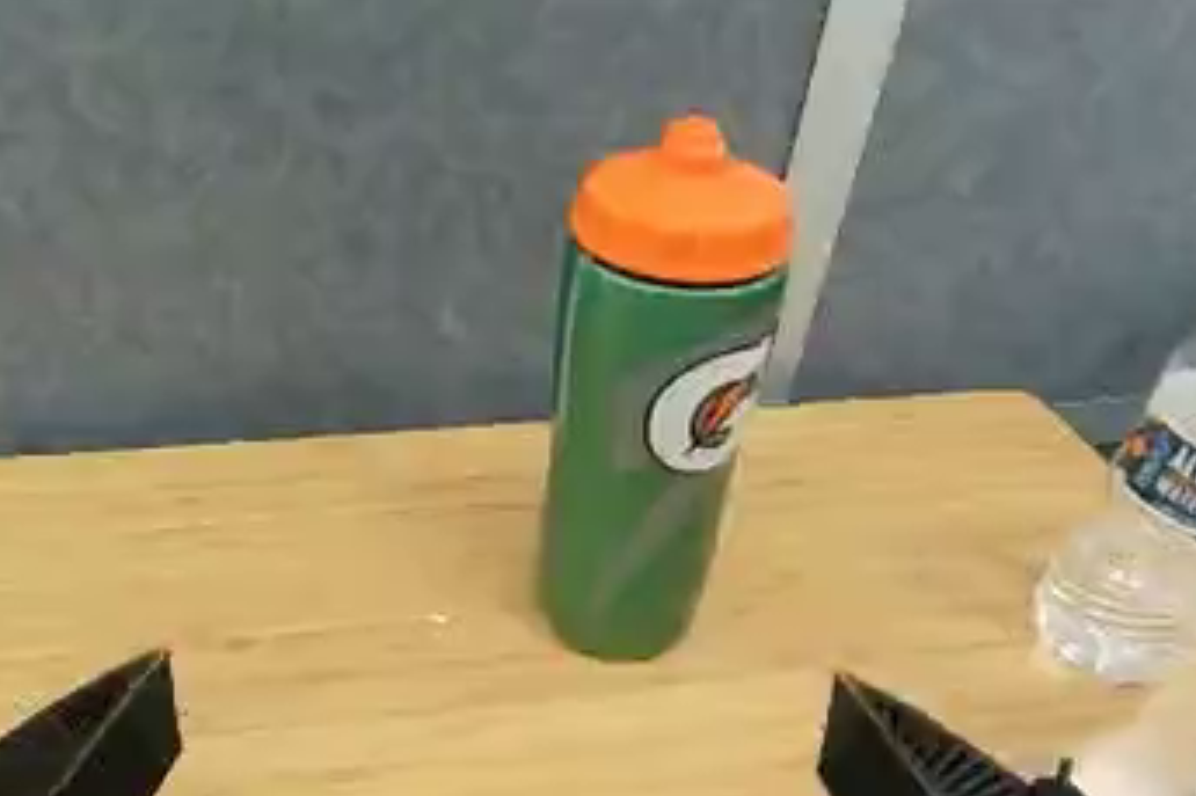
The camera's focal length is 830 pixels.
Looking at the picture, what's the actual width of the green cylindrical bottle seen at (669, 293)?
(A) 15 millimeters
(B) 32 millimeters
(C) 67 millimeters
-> C
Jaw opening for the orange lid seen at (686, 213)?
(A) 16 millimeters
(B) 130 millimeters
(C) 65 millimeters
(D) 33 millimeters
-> C
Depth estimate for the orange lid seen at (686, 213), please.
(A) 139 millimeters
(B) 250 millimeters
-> B
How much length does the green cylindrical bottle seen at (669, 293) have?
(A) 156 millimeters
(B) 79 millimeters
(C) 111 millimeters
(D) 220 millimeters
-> D
